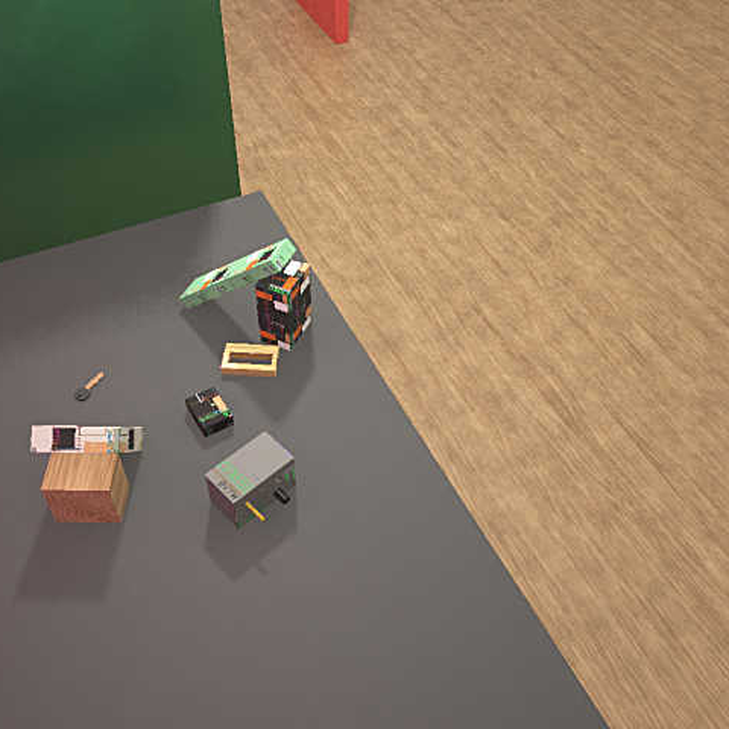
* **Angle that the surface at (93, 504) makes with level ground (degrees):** 90
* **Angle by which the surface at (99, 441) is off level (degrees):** 36
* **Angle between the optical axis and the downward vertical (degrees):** 41
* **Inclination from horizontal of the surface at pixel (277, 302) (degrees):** 90
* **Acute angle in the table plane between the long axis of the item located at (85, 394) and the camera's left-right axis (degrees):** 61
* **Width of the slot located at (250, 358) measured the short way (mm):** 20
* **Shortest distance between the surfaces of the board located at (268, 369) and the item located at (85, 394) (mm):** 160
